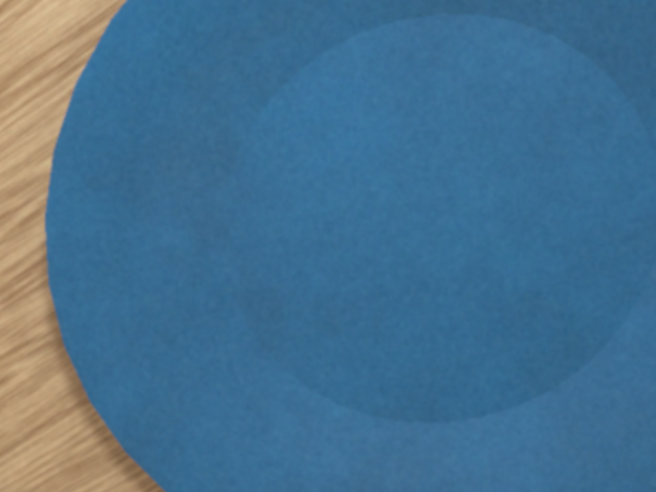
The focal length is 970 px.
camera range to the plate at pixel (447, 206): 0.31 metres
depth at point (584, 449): 0.33 metres
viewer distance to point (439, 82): 0.29 metres
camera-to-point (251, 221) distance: 0.30 metres
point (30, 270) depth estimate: 0.31 metres
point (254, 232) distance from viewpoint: 0.31 metres
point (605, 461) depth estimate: 0.33 metres
